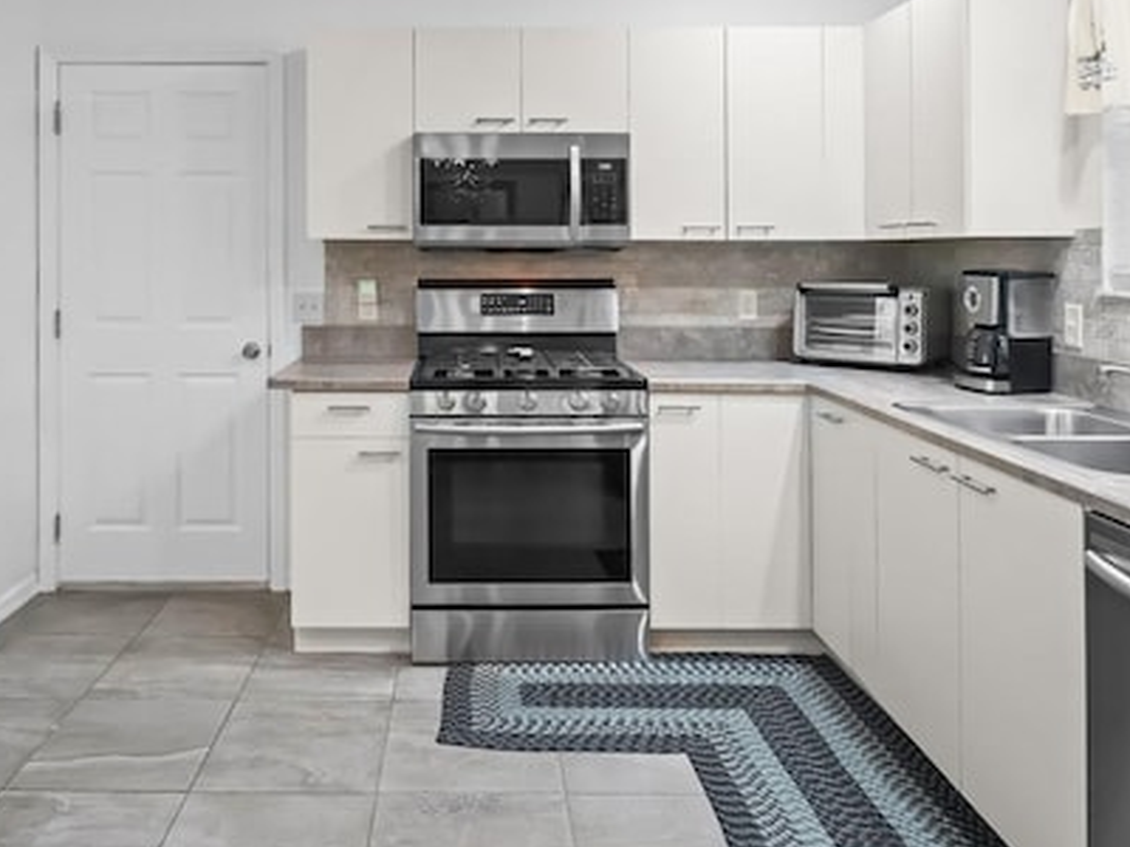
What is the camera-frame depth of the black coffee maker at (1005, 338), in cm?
300.2
